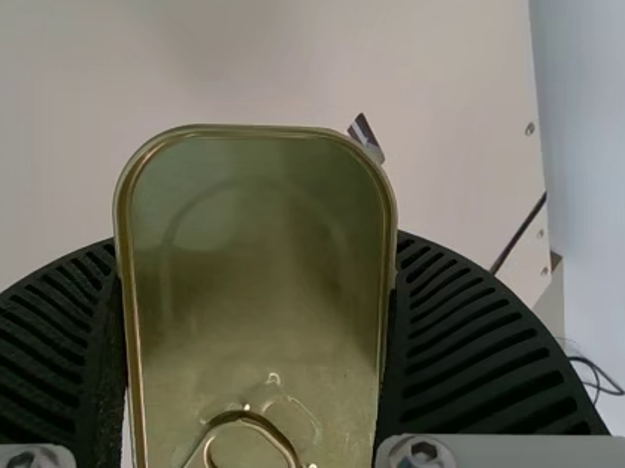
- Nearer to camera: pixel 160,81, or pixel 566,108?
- pixel 160,81
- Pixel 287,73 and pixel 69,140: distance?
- 13.4 centimeters
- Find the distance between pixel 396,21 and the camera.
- 39.3 centimeters
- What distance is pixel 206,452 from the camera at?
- 12.3 centimeters
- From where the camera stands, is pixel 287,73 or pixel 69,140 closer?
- pixel 69,140
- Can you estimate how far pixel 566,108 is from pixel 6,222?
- 62.5 centimeters
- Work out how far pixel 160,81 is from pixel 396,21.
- 18.5 centimeters
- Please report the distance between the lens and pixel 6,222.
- 25.6 centimeters
